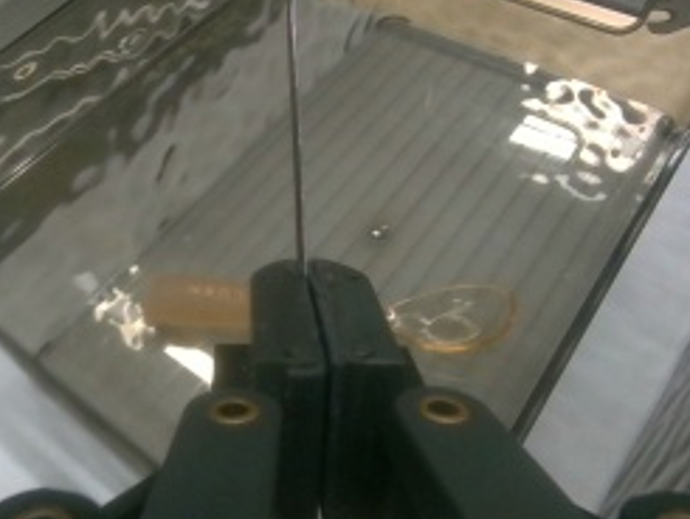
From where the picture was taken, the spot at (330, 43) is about 30.1 cm away.
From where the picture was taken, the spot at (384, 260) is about 24.6 cm away.
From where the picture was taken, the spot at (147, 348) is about 22.0 cm away.
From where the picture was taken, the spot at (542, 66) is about 31.0 cm away.
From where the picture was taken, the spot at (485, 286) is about 24.2 cm away.
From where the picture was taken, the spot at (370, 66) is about 31.2 cm away.
